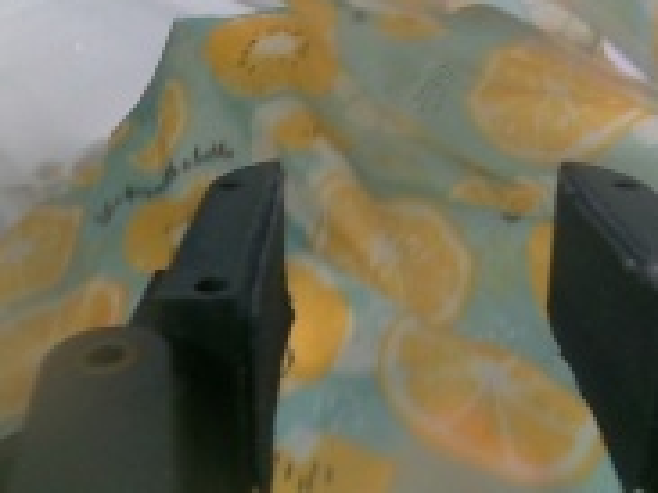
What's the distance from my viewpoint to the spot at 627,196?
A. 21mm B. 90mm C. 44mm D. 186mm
B

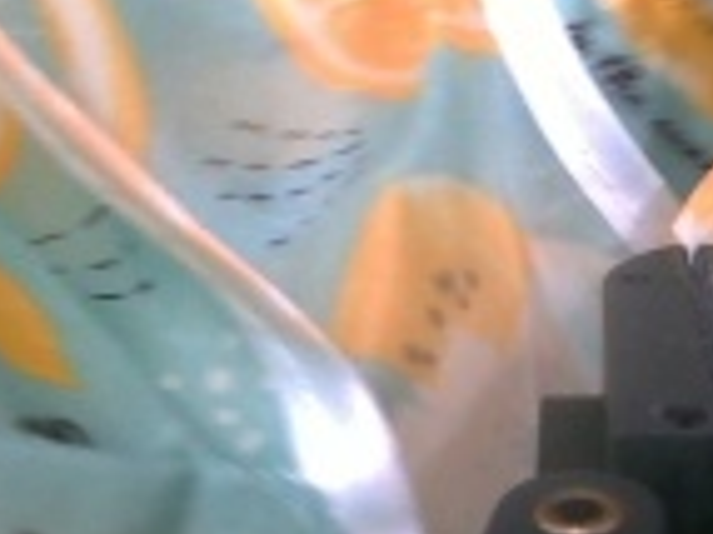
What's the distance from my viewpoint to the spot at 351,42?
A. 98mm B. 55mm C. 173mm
C

